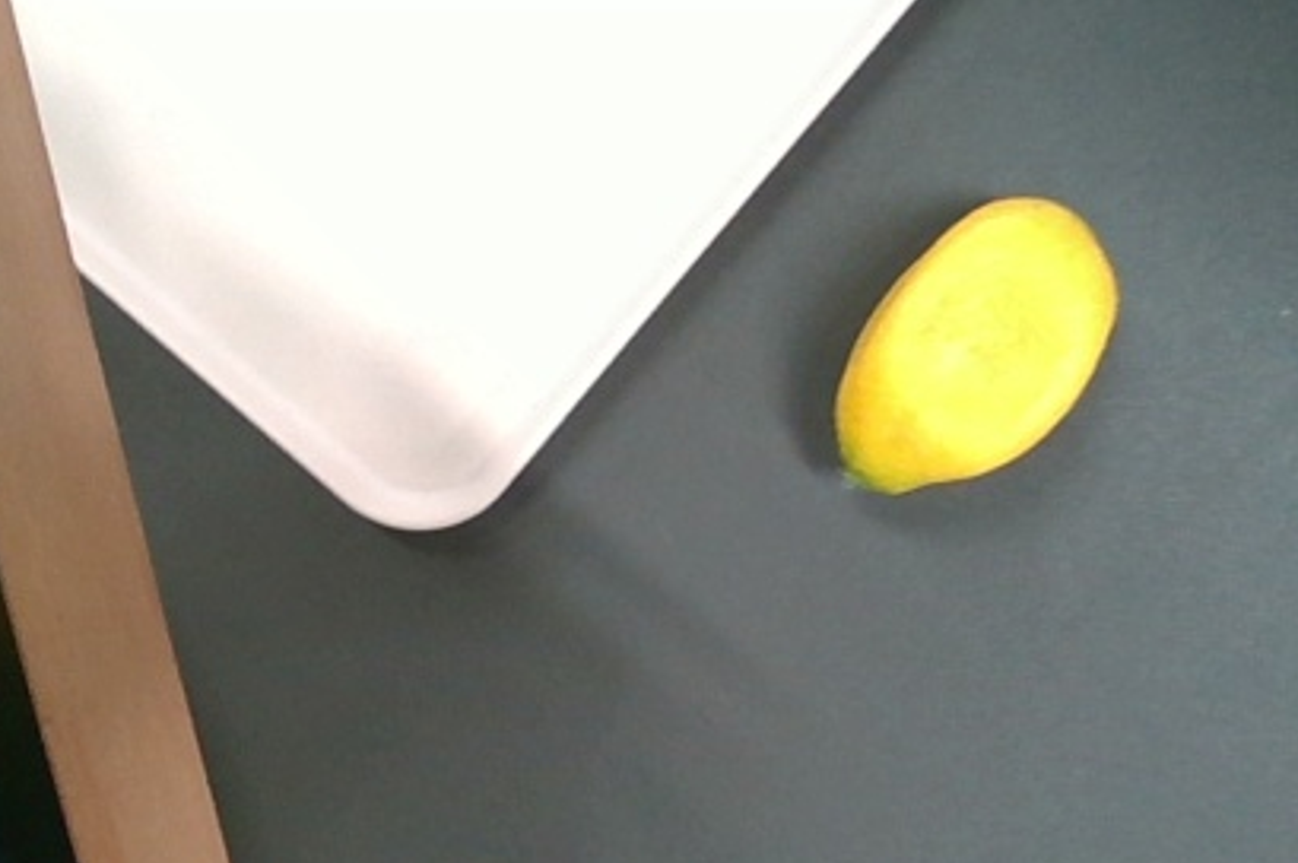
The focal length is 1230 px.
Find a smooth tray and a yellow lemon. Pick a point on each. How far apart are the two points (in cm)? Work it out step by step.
Smooth tray: at (414, 77), depth ≈ 35.6 cm
Yellow lemon: at (985, 344), depth ≈ 31.1 cm
Gap in the image plane ≈ 17.3 cm
Depth gap = 35.6 - 31.1 = 4.5 cm
Straight-line distance = sqrt(gap in the image plane^2 + depth gap^2) = sqrt(17.3^2 + 4.5^2) = 17.9 cm
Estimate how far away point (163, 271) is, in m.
0.377
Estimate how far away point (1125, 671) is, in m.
0.360
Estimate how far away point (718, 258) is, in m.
0.356
